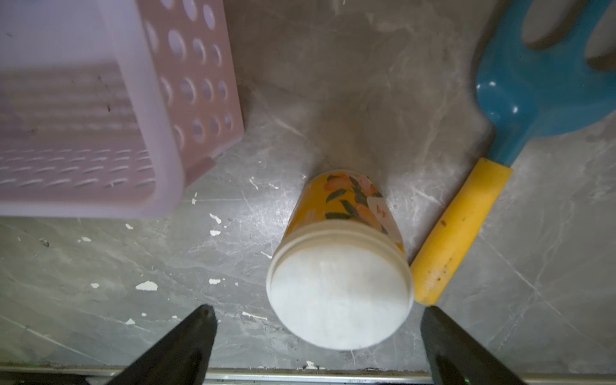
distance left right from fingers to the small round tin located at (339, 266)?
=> Right: 1.0cm.
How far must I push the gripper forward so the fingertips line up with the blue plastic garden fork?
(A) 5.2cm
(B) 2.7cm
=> A
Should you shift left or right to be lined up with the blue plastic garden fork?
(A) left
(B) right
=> B
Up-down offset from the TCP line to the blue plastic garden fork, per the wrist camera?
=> Up: 0.7cm.
